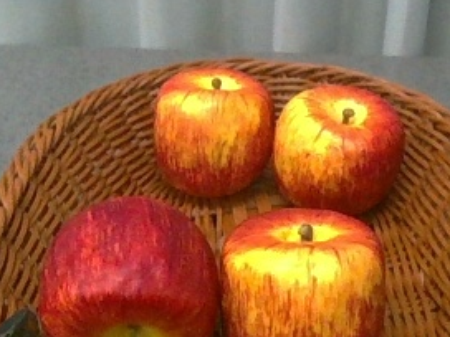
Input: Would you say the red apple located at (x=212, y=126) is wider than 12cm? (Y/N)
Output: N.
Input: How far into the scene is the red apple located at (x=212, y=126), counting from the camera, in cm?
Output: 36
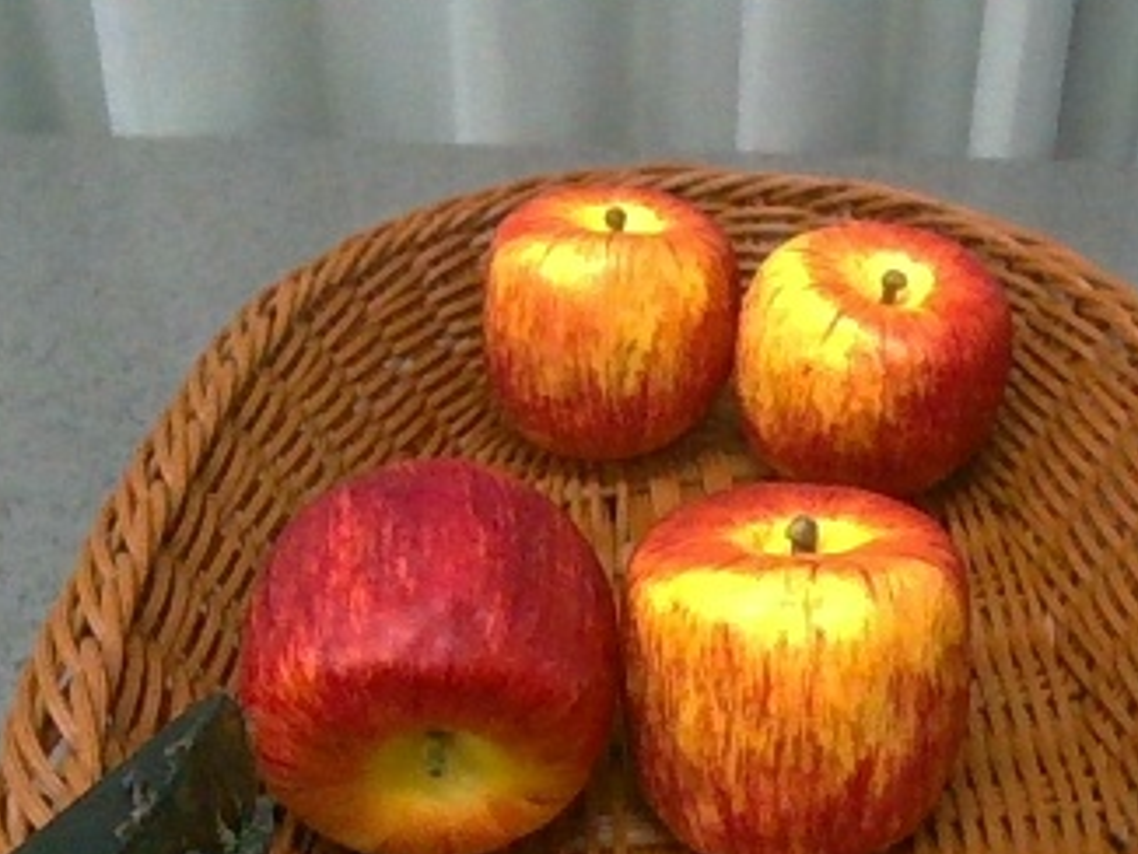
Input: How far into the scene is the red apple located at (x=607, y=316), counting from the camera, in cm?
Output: 36
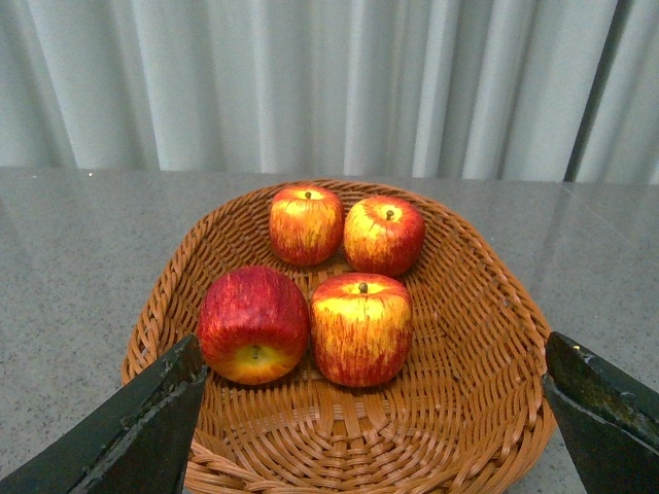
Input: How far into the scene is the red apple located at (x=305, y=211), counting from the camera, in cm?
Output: 36
